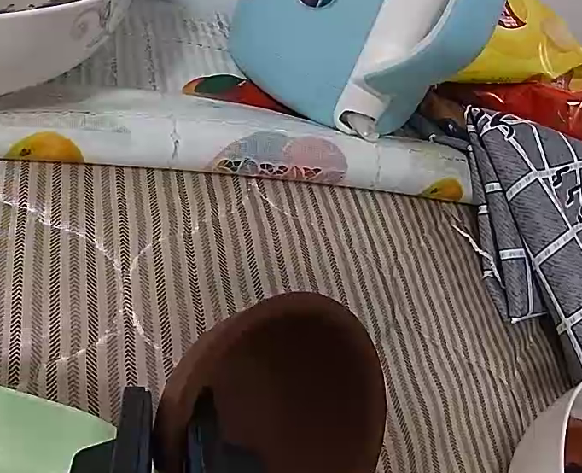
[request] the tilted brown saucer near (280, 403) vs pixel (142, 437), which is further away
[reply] The tilted brown saucer near (280, 403).
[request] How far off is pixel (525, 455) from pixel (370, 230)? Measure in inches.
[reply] 6.1 in.
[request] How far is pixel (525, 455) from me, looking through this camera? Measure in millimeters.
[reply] 225 mm.
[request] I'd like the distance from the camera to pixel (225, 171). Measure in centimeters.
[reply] 27.7 cm.
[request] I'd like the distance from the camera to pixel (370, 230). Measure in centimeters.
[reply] 31.3 cm.
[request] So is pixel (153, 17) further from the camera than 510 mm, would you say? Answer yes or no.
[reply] No.
